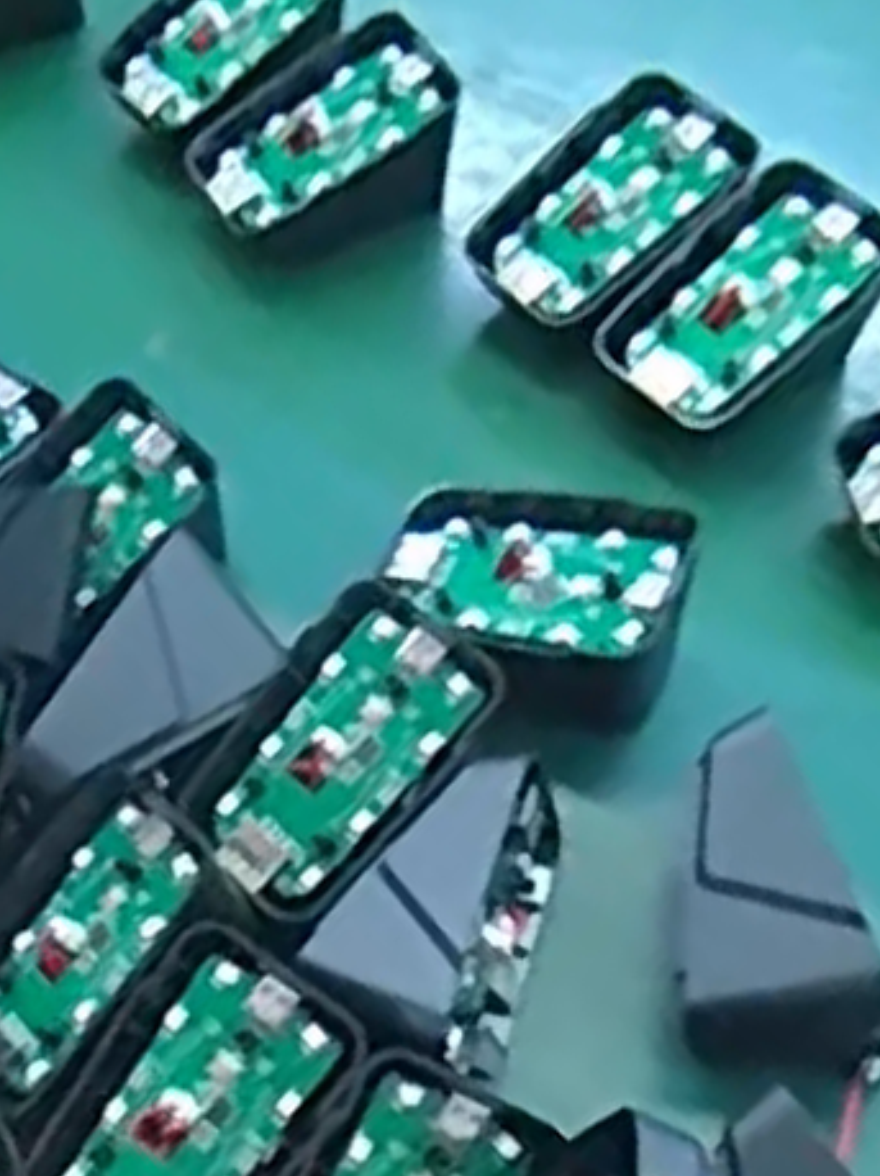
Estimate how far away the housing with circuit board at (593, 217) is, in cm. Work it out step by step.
Endpoints: (503, 307), (710, 106)
True size ≈ 7.6 cm
Size in the image = sqrt((710 - 503)^2 + (307 - 106)^2) = 289 px
Focal length ≈ 1780 px
Distance from the camera = focal length * true size / size in the image = 1780 * 7.6 / 289 = 46.8 cm
